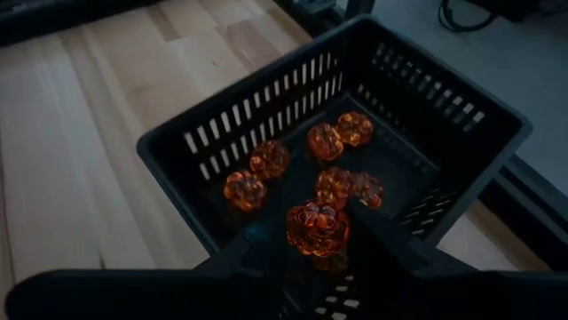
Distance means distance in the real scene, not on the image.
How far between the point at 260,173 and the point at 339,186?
0.150 feet

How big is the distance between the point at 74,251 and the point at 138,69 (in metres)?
0.13

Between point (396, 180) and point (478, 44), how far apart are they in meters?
1.81

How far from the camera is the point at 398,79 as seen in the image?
7.00 inches

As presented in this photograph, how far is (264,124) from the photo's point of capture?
168 mm

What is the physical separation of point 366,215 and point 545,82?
1.90 metres

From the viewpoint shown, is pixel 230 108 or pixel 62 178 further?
pixel 62 178

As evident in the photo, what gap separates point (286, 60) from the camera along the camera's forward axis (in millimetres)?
151

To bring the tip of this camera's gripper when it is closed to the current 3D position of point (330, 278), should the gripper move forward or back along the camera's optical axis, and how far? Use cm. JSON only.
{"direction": "forward", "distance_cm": 3.7}

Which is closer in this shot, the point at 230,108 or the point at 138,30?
the point at 230,108

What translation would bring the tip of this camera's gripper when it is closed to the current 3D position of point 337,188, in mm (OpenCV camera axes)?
(18, -3, 53)

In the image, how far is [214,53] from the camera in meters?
0.23

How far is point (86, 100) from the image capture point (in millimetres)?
198

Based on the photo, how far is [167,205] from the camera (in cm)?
16.3

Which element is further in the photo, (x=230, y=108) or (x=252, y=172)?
(x=252, y=172)

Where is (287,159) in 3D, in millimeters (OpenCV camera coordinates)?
(0, -1, 173)

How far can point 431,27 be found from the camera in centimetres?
160.6

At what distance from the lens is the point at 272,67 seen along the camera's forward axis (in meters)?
0.15

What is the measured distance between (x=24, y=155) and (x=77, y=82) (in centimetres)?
6.3

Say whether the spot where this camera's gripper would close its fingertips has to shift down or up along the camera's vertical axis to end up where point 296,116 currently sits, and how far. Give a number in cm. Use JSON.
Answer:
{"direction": "up", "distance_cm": 4.7}

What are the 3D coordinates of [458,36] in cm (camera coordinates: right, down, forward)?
(94.8, -68.5, 157.6)

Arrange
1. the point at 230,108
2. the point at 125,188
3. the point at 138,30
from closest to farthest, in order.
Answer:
1. the point at 230,108
2. the point at 125,188
3. the point at 138,30

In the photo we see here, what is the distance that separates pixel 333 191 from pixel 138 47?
192 mm

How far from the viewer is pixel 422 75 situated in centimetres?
16.6

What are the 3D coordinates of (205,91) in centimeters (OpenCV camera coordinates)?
(-5.9, -5.0, 20.7)

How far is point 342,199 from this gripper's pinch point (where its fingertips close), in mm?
55

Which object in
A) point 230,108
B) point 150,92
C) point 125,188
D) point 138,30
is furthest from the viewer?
point 138,30
